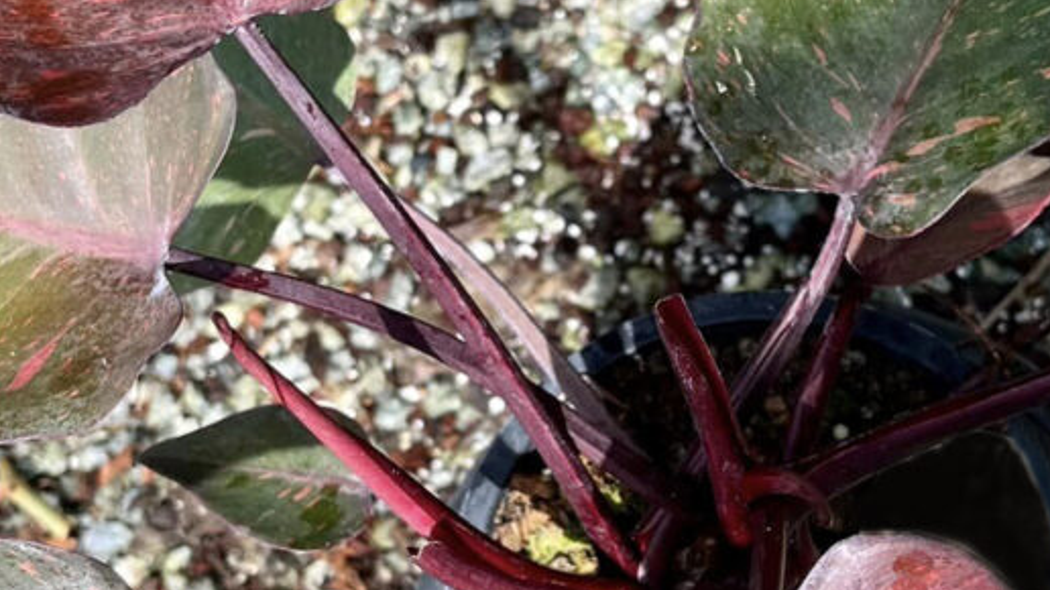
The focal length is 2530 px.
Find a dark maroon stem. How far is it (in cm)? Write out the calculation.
Pixel: (448, 293)
Edges: (253, 21), (633, 566)
Size in pixels = sqrt((633 - 253)^2 + (566 - 21)^2) = 664 px
True size: about 15.3 cm
Distance from the camera = focal length * true size / size in pixels = 2530 * 15.3 / 664 = 58.3 cm
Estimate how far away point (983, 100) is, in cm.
55.7
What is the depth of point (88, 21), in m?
0.486
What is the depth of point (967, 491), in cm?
82.5
